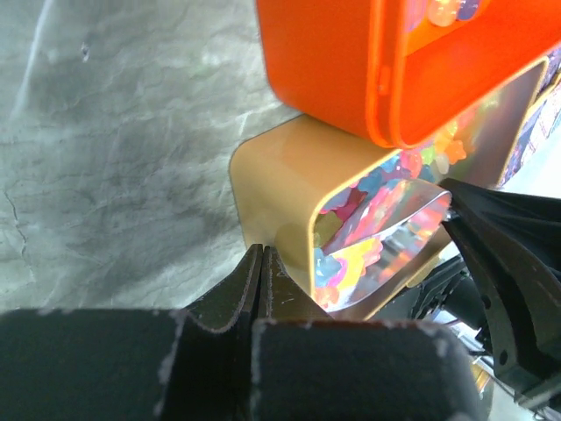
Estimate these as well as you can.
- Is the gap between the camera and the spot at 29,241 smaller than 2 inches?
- No.
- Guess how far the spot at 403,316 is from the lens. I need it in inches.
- The camera is 17.7 inches from the spot at 403,316.
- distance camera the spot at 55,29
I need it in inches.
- About 3.5 inches from the camera.
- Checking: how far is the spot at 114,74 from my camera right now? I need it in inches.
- The spot at 114,74 sits about 4.0 inches away.
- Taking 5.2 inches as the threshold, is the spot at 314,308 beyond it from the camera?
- No.
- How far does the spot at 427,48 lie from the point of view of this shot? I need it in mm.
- That's 182 millimeters.
